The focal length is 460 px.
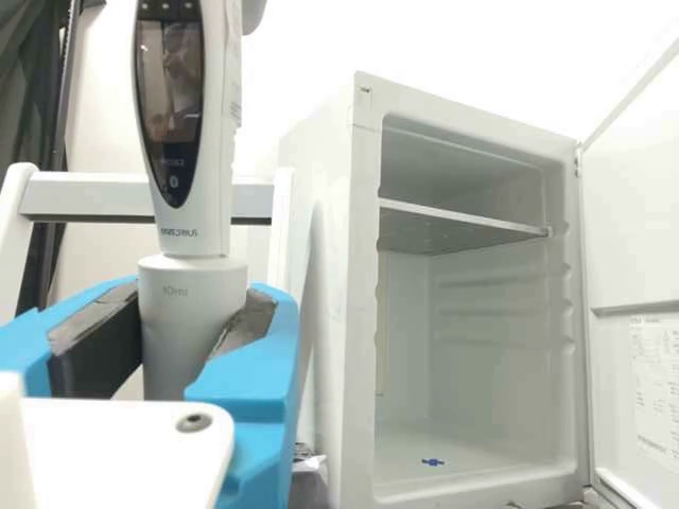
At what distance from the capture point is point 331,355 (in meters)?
0.433

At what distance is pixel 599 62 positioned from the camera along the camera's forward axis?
0.574 meters

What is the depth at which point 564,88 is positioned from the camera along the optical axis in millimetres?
608

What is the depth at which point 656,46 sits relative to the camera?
1.542 ft

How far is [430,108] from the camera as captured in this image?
19.29 inches

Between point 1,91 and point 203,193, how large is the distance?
54.47 inches

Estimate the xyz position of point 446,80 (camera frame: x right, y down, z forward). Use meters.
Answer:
(0.168, -0.286, 0.762)

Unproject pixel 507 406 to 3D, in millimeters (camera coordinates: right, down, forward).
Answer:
(216, 202, 615)

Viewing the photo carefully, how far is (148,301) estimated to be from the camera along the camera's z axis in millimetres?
113

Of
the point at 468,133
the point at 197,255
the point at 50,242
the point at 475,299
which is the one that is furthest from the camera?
the point at 50,242

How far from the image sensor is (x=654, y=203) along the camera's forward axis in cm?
45.1

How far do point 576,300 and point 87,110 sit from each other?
4.157 feet

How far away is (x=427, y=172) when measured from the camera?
0.635 m

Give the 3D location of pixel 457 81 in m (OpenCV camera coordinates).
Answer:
(0.182, -0.277, 0.743)

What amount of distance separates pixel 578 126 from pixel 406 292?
345 mm

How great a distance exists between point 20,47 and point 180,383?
1.402 meters

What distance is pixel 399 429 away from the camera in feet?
2.207

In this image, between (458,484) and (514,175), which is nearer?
(458,484)

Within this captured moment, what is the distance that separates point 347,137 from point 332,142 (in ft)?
0.111

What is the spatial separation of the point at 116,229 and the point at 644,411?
1.203m

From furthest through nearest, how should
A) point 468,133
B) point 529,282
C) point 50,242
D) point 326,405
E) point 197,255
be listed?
point 50,242
point 529,282
point 468,133
point 326,405
point 197,255

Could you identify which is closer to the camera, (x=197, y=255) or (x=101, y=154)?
(x=197, y=255)

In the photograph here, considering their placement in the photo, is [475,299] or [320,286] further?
[475,299]
